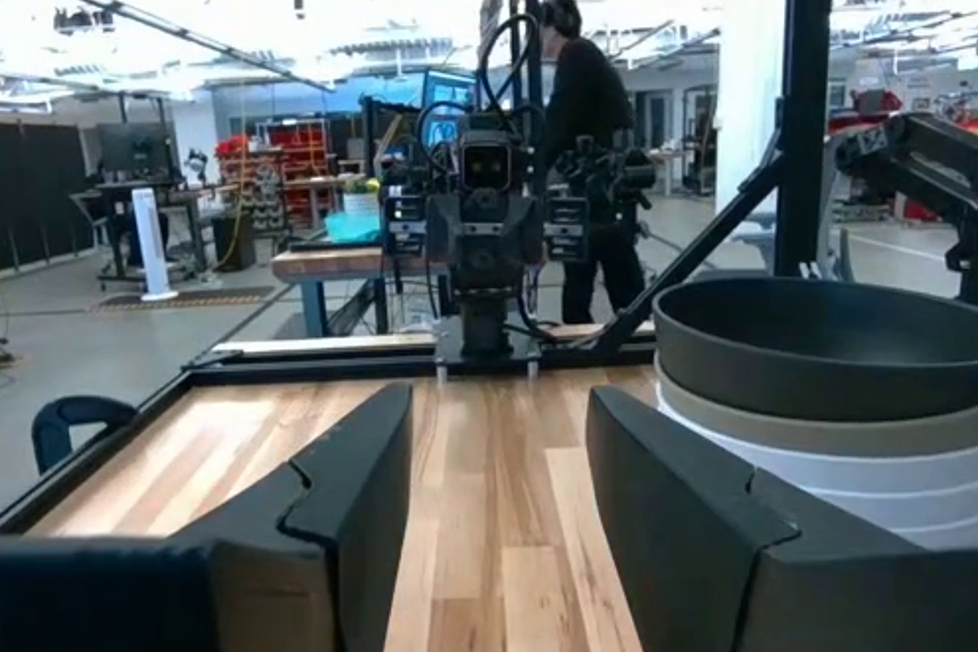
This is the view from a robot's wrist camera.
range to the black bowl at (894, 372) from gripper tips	19.0 cm
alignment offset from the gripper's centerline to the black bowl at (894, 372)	14.8 cm to the right, 4.5 cm down
